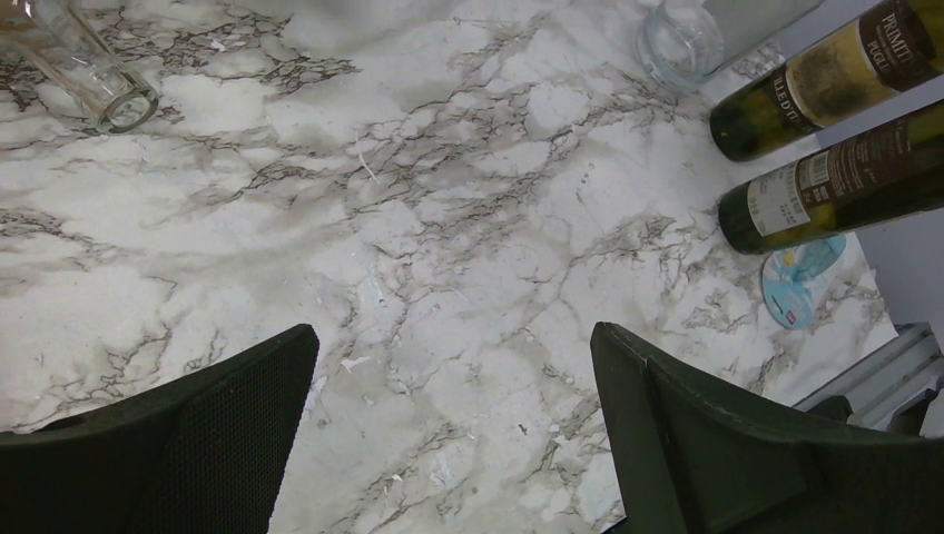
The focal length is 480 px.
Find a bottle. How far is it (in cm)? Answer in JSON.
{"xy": [879, 56], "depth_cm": 36.9}
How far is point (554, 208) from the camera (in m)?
0.397
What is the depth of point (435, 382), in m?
0.323
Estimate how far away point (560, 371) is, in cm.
36.5
